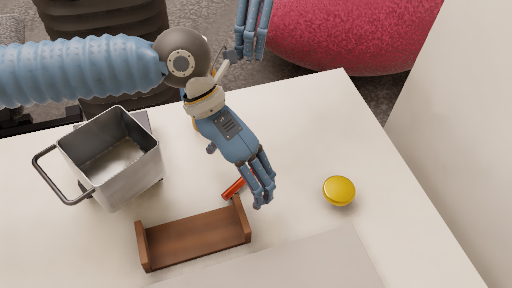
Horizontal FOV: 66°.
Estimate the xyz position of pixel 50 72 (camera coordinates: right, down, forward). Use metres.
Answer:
(-0.267, -0.093, 0.515)

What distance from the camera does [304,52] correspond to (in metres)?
1.731

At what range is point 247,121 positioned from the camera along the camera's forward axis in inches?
33.27

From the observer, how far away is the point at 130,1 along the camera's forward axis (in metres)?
0.950

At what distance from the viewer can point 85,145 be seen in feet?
2.213

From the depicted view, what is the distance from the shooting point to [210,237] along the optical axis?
67.6 centimetres

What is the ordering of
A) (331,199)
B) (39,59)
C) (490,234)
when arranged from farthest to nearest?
(490,234), (331,199), (39,59)

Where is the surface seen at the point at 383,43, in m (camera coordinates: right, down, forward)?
(0.527, -0.416, 1.639)

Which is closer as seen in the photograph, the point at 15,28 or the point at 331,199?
the point at 331,199

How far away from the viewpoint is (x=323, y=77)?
935mm

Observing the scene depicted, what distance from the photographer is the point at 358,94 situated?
0.907 m

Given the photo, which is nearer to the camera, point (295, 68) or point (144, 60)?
point (144, 60)

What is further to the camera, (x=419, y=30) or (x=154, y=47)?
(x=419, y=30)

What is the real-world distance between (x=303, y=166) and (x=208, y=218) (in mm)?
215

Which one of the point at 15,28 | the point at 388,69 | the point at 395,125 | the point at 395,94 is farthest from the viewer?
the point at 395,94

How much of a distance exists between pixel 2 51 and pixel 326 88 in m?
0.633

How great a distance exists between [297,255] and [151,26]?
0.707m

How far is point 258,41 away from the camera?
0.646m

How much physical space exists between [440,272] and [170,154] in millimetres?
532

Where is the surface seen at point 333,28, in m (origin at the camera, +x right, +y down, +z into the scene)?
(0.318, -0.474, 1.625)

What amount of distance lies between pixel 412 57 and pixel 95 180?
57.76 inches

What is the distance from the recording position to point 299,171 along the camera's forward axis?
77.5 cm

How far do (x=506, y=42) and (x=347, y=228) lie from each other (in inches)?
16.21
